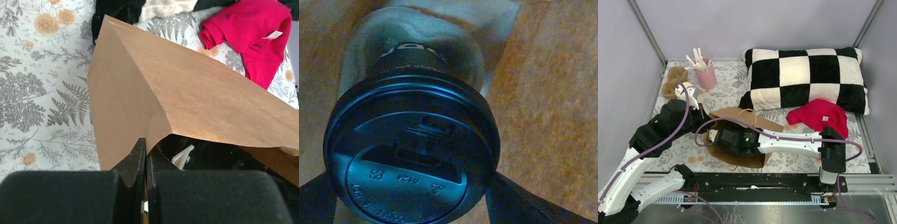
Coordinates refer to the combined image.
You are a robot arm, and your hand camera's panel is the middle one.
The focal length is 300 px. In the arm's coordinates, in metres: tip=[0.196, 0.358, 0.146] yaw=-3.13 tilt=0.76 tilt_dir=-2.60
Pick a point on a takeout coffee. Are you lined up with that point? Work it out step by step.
Takeout coffee: pixel (410, 159)
Spot straight below the gripper: (411, 176)
Offset right in the picture ≈ -0.011 m
Offset up in the picture ≈ 0.023 m
Picture right, in the arm's axes = (cos(yaw), sin(yaw)) = (cos(-3.13), sin(-3.13)) = (-1.000, -0.012)
Picture up, in the arm's axes = (-sin(yaw), cos(yaw)) = (0.012, -1.000)
Move = offset right × picture right + offset up × picture up = -0.011 × (-1.000, -0.012) + 0.023 × (0.012, -1.000) = (0.011, -0.023) m
Goal = tip + move = (0.196, 0.358) + (0.011, -0.023) = (0.207, 0.335) m
Length of the move = √(0.011² + (-0.023)²) = 0.025 m
Lined up (within 0.02 m)? 0.025 ≥ 0.02, so no
